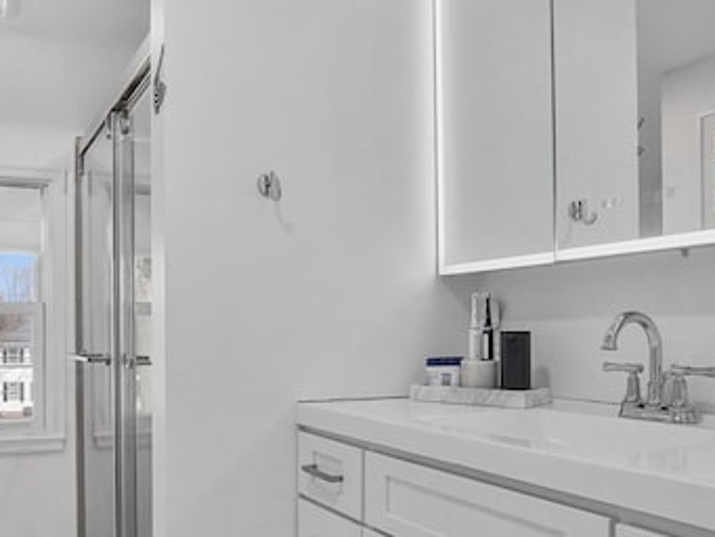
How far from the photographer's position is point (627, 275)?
1.76m

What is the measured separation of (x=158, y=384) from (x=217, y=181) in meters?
0.51

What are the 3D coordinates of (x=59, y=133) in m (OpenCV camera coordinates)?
(-1.35, -0.62, 3.17)

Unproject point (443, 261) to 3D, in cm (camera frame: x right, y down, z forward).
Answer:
(23, -2, 206)

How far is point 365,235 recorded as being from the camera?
1947 mm

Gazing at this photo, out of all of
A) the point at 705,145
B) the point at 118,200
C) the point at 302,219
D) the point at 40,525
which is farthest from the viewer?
the point at 40,525

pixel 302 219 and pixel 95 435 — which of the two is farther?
pixel 95 435

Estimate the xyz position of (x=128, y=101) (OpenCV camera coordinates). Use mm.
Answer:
(-751, -547, 2327)

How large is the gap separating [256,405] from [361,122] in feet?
2.61

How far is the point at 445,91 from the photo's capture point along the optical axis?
2084 millimetres

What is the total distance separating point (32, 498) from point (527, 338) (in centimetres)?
238

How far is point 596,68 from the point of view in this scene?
69.6 inches

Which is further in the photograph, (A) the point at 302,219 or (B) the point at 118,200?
(B) the point at 118,200

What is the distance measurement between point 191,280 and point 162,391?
0.27 m

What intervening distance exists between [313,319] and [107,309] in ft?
3.68

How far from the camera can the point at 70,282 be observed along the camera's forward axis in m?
3.18

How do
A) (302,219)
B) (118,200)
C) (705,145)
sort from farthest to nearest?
(118,200), (302,219), (705,145)

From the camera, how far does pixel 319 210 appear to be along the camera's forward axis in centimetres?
188

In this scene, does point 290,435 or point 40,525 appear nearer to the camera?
point 290,435

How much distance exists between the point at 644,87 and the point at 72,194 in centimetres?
244

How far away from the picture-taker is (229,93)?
1.77 metres

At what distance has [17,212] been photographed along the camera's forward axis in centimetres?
322

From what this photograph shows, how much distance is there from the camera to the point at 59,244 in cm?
318
